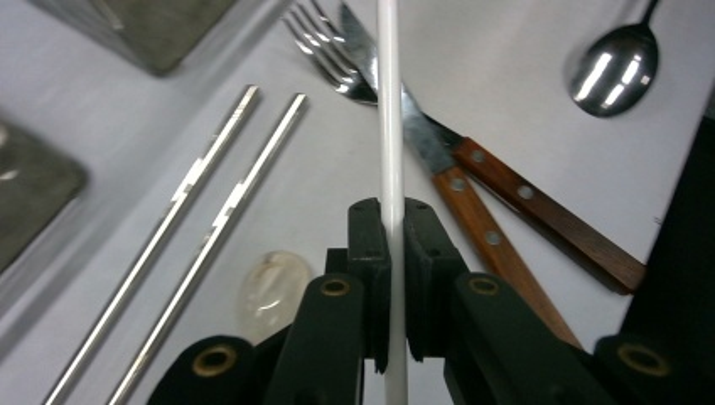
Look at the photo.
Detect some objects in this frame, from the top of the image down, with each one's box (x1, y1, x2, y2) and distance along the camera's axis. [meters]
1. metal spoon: [570, 0, 659, 116]; 0.183 m
2. metal chopstick: [44, 86, 258, 405]; 0.174 m
3. metal chopstick: [108, 94, 307, 405]; 0.170 m
4. clear oval object: [238, 251, 312, 344]; 0.158 m

